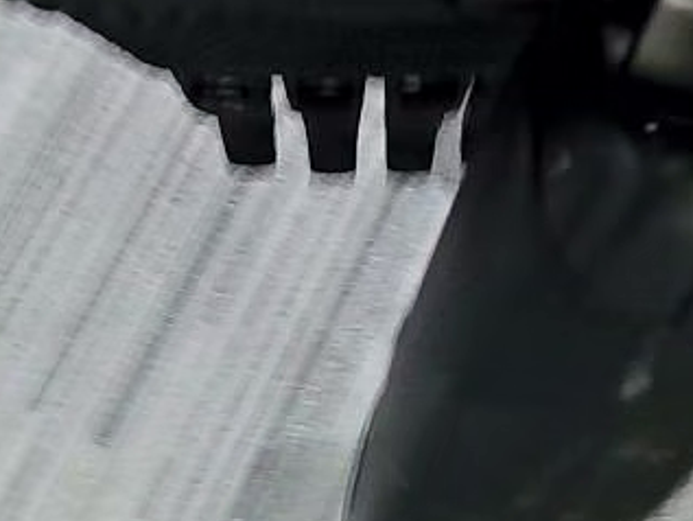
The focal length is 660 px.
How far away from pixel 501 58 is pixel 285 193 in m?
0.57

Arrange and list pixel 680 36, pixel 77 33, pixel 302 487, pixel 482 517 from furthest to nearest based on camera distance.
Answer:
pixel 77 33 > pixel 302 487 > pixel 482 517 > pixel 680 36

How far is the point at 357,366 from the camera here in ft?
1.92

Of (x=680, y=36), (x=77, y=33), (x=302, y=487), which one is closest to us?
(x=680, y=36)

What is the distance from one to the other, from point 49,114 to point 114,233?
5.44 inches

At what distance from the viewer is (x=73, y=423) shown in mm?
598

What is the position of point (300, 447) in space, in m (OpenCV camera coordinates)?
(-0.039, 0.162, 0.577)

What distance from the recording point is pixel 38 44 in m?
0.67

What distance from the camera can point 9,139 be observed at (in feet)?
2.14

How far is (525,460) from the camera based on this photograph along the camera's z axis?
0.07m

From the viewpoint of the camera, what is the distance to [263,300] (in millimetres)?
603

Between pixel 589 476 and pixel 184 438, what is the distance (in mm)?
562

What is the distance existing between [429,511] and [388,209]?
1.748 ft

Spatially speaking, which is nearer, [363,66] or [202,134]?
[363,66]

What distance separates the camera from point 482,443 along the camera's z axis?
7.1 cm

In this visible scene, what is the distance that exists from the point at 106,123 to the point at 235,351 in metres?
0.25

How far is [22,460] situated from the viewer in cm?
59.6

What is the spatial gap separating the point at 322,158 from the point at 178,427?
1.635 ft

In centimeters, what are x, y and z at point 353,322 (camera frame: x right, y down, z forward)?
(0.6, 5.5, 59.3)

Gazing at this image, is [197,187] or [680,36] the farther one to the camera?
[197,187]

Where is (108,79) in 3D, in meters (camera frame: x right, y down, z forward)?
(-0.231, -0.176, 0.654)

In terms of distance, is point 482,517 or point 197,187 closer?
point 482,517

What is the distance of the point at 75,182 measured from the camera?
637mm
